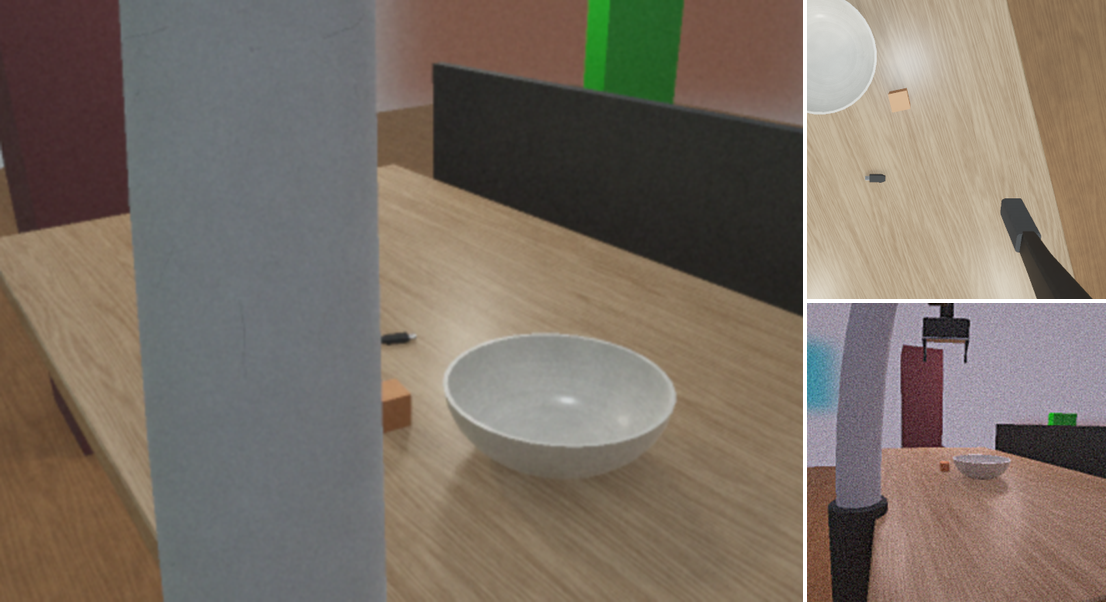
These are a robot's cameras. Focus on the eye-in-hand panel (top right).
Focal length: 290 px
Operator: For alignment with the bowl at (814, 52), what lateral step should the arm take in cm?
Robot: 13.0 centimetres left, more or less.
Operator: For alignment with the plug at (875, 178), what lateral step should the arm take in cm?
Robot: 4.8 centimetres left, more or less.
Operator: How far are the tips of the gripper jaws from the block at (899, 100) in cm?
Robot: Approximately 29.7 centimetres.
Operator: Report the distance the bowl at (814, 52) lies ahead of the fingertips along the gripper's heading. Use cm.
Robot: Roughly 32.4 centimetres ahead of the tips.
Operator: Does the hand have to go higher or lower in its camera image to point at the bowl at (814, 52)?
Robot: Move up in the image.
